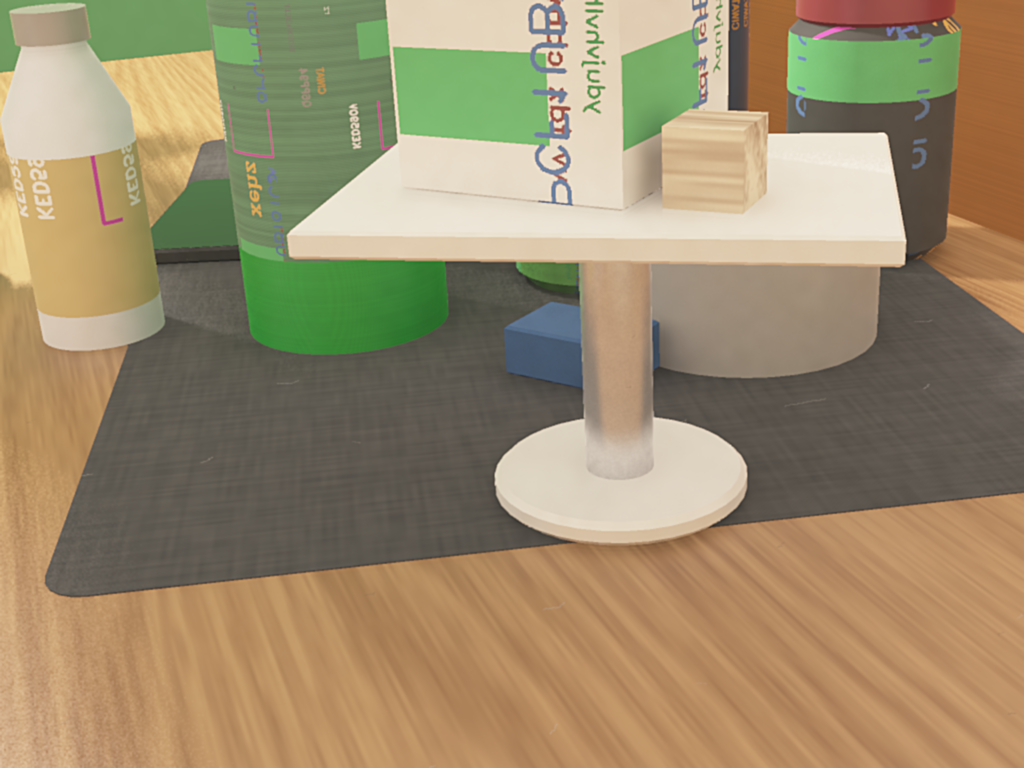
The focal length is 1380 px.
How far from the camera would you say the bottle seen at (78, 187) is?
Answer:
56.5 centimetres
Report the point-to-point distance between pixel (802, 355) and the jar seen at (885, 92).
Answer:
15.3 centimetres
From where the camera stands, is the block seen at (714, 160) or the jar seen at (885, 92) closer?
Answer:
the block
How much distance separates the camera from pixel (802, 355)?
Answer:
52.3 centimetres
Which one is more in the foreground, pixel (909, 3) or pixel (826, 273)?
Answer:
pixel (826, 273)
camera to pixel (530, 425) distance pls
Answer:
49.5 centimetres
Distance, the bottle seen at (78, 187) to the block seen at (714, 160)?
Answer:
30.8 centimetres
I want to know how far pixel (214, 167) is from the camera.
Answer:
89.7 centimetres
